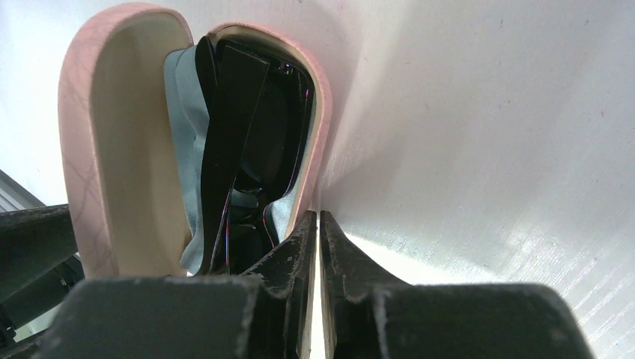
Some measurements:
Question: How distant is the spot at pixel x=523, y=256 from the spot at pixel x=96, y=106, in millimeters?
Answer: around 145 millimeters

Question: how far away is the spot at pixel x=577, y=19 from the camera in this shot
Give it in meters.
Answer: around 0.083 meters

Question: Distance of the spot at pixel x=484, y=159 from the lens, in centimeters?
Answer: around 10.7 centimeters

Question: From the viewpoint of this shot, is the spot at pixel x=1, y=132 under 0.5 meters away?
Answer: yes

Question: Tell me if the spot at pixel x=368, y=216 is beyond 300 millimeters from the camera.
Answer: no

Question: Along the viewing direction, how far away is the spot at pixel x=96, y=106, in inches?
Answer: around 3.6 inches

